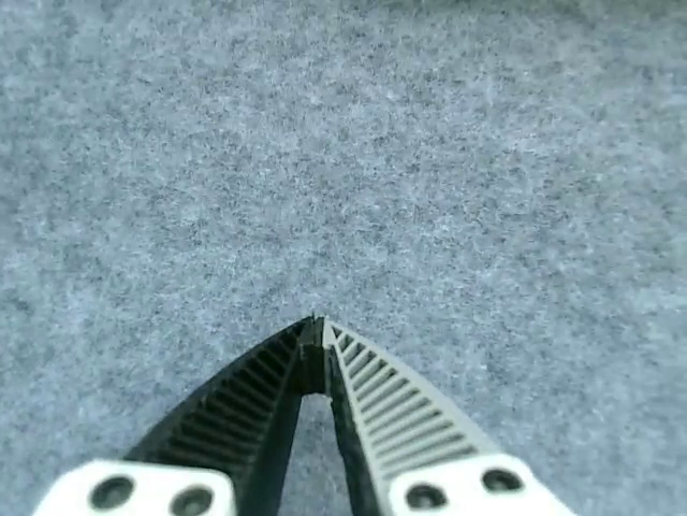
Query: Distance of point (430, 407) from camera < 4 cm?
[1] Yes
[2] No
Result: [2] No
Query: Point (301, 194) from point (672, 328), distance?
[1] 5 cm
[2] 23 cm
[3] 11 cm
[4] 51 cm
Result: [3] 11 cm
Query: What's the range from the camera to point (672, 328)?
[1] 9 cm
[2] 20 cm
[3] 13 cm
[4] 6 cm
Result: [3] 13 cm
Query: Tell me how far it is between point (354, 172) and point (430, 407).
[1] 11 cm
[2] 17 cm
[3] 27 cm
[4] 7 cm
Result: [4] 7 cm
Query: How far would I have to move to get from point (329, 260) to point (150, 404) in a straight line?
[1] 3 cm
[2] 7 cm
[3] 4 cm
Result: [2] 7 cm
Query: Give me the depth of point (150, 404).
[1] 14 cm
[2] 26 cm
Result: [1] 14 cm
